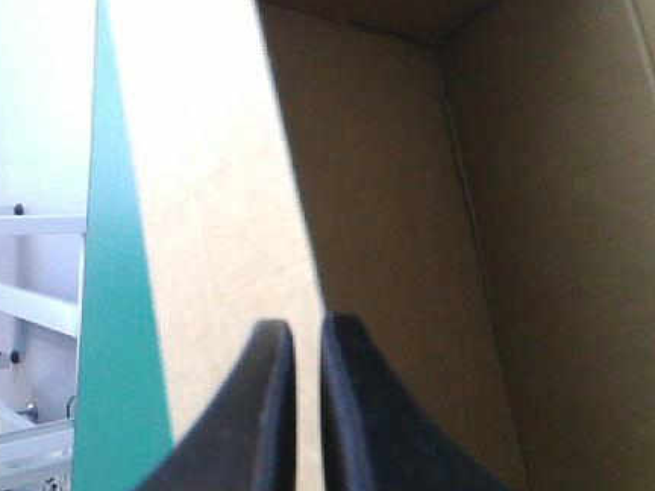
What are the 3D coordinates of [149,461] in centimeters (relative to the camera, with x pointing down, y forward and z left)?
(17.0, 60.8, 14.1)

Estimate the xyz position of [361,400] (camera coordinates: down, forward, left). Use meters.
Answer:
(0.018, 0.091, -0.004)

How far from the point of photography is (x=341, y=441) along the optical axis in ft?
0.294

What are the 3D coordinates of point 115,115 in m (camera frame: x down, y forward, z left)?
(-0.112, 0.638, 0.184)

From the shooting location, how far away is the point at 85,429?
68.7cm

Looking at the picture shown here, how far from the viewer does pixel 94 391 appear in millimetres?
674

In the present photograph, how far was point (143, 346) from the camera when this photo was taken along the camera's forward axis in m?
0.612

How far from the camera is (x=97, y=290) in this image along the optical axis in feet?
2.187

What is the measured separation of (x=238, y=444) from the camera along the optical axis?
0.270 feet

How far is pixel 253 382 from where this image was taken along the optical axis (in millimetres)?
95

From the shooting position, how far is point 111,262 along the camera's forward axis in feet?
2.125

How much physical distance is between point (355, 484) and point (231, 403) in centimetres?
2.0

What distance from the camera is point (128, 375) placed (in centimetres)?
63.1
